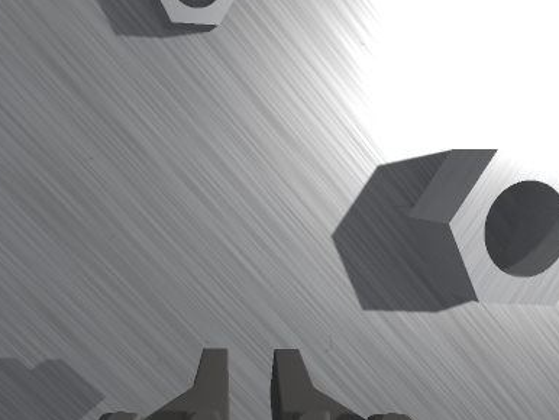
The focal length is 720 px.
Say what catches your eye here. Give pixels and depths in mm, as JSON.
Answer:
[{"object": "nut", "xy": [538, 236], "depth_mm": 201}]

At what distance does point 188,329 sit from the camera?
0.18 metres

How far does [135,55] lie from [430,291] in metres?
0.10

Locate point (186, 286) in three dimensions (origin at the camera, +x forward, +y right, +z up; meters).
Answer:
(0.180, -0.024, -0.019)

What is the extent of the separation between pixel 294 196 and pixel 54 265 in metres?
0.06

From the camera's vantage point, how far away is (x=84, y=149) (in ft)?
0.55

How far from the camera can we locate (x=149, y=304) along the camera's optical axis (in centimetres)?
17.7

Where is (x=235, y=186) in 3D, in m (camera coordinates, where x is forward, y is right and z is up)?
(0.182, -0.011, 0.006)

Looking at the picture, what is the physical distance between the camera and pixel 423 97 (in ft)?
0.65

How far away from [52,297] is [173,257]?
3.1 centimetres

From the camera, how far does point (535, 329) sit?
0.21 meters

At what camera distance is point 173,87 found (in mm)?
175

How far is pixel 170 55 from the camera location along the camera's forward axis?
0.17 meters

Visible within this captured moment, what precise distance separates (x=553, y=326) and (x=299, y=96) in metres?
0.10

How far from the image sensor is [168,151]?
17.6 centimetres
